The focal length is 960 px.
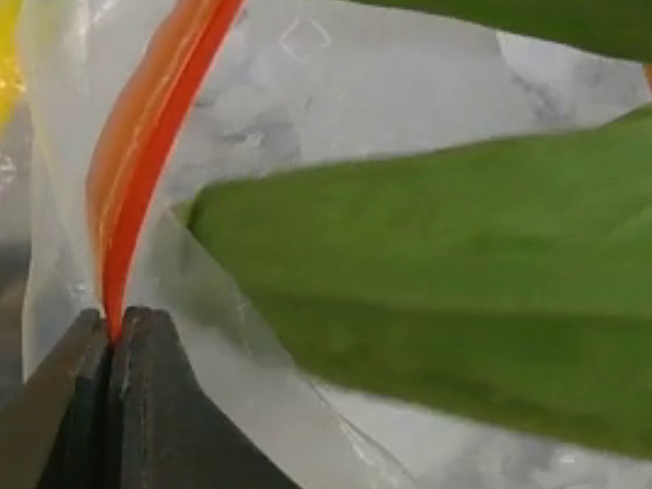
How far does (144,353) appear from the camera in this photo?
0.386 feet

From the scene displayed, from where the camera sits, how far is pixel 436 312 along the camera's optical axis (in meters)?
0.14

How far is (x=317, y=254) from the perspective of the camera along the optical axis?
14.9 cm

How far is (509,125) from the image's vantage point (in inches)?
16.71

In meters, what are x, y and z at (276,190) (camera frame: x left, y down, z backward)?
(0.008, -0.009, -0.155)

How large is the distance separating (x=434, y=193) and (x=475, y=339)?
0.86 inches

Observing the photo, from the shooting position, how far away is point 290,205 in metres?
0.15

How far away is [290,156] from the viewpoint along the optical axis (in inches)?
13.56

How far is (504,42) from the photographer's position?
1.410 feet

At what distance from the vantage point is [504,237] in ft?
0.46

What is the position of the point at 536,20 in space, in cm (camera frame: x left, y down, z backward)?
(-3.7, -4.0, -17.8)

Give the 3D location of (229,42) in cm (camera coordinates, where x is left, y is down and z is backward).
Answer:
(3.4, -7.1, -33.3)

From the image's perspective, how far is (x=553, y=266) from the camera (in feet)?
0.45
